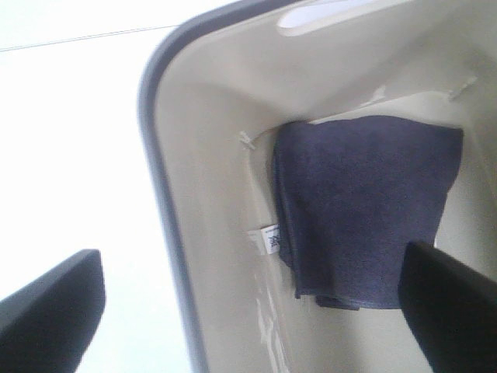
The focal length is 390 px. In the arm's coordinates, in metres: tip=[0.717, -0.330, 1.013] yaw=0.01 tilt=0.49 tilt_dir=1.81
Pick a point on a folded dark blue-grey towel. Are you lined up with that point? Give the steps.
Folded dark blue-grey towel: pixel (365, 206)
Where the gripper would land: (273, 234)
Error right in the image ≈ 0.079 m
Error up in the image ≈ 0.027 m
Image right, in the arm's axes = (cos(yaw), sin(yaw)) = (cos(0.01), sin(0.01)) = (1.000, 0.010)
Image up, in the arm's axes = (-sin(yaw), cos(yaw)) = (-0.010, 1.000)
Move = error right × image right + error up × image up = 0.079 × (1.000, 0.010) + 0.027 × (-0.010, 1.000) = (0.079, 0.028) m
New position = tip + move = (0.717, -0.330) + (0.079, 0.028) = (0.796, -0.302) m
Length of the move = √(0.079² + 0.028²) = 0.084 m
Lined up (within 0.02 m)? 0.084 ≥ 0.02, so no
